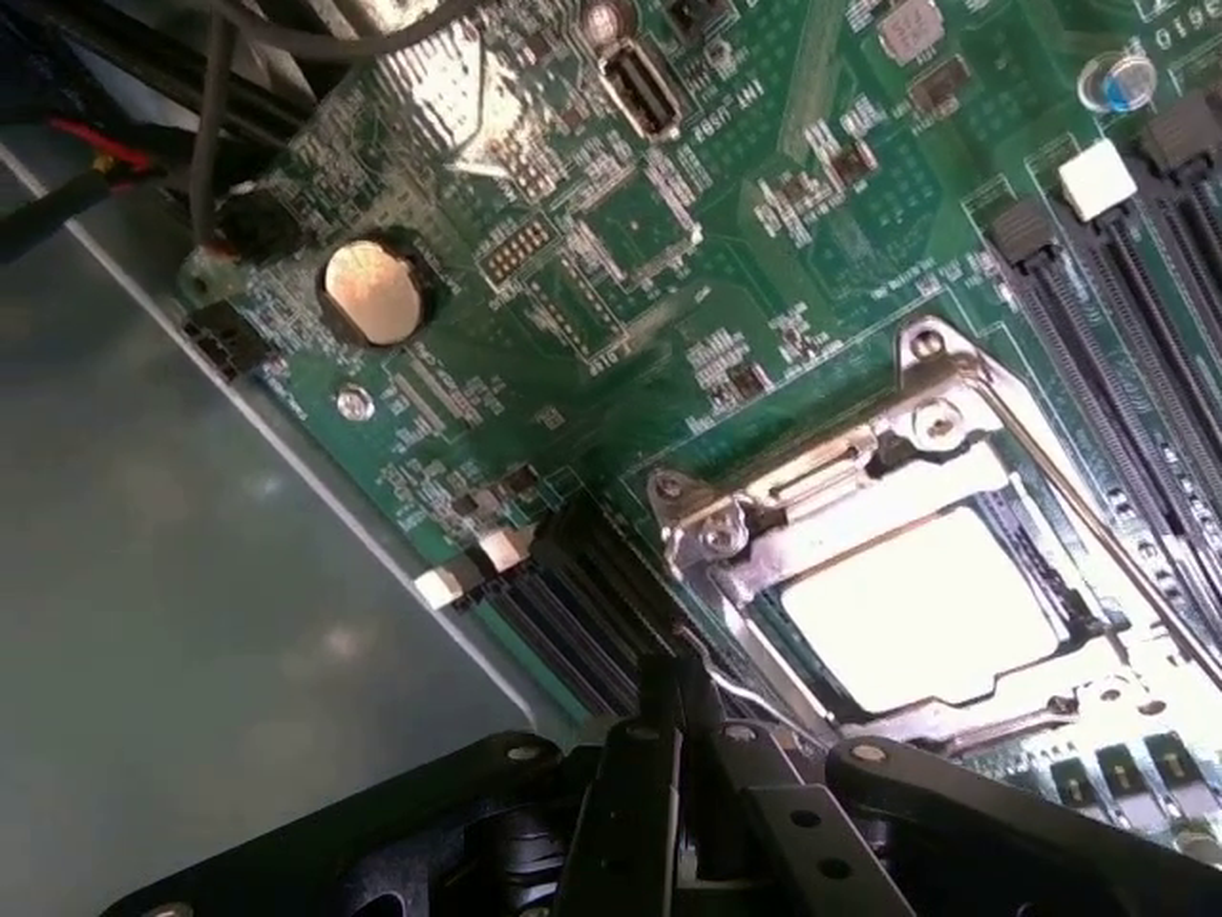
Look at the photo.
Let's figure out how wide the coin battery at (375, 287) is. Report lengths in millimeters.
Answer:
about 21 millimeters
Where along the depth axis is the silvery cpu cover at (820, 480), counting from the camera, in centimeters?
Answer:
about 13.9 centimeters
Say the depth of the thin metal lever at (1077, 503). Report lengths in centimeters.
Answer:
about 13.4 centimeters
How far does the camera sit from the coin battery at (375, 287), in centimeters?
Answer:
about 14.2 centimeters
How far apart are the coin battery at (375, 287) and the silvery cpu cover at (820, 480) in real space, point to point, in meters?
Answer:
about 0.091 meters
